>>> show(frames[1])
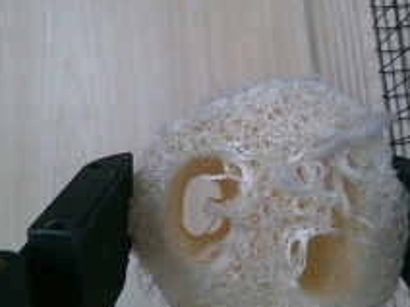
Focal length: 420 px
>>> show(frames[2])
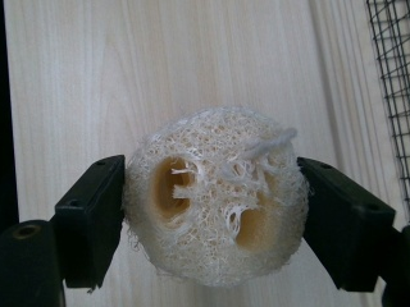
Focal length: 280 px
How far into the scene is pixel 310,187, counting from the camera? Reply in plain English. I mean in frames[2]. 3.5 inches, roughly.
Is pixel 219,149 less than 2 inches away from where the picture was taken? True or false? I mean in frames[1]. False
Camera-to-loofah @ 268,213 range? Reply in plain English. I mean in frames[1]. 3.3 inches from the camera.
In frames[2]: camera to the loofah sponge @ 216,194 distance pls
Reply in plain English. I'd say 3.3 inches.
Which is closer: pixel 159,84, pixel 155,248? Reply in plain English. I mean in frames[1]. Pixel 155,248.
